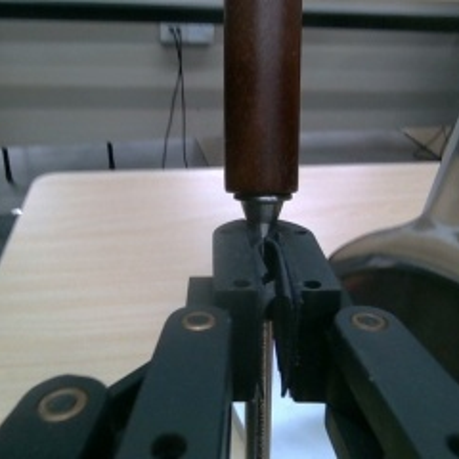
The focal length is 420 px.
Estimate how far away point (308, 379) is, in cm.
8.2
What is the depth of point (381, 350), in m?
0.065
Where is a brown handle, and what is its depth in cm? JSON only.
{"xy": [262, 21], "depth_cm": 9.4}
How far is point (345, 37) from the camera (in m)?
1.428
